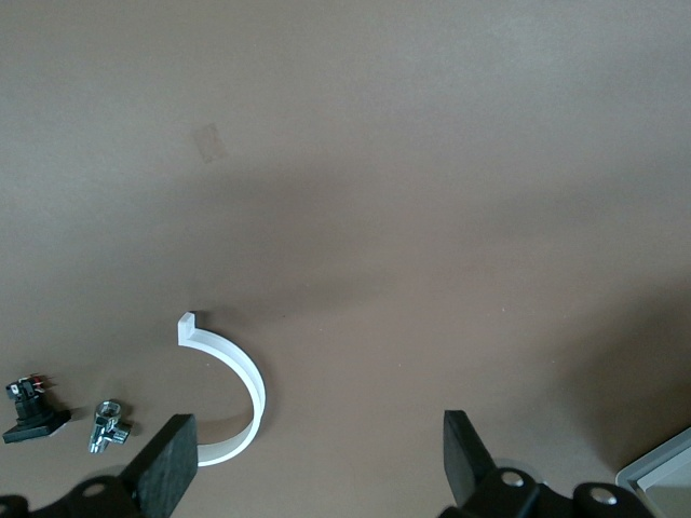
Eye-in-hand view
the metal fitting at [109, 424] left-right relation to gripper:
left
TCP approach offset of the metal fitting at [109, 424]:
27 cm
